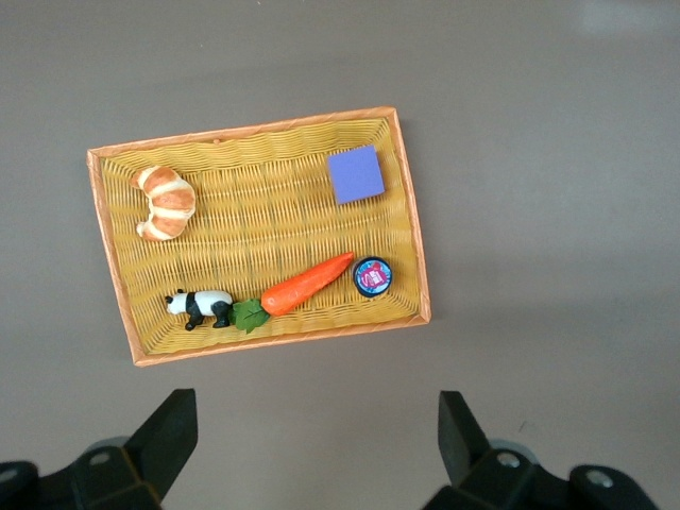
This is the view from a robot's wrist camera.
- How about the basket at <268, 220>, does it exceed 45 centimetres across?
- Nope
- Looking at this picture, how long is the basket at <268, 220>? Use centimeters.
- 39.7 centimetres
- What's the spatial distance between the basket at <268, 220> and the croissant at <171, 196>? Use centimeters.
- 13.0 centimetres
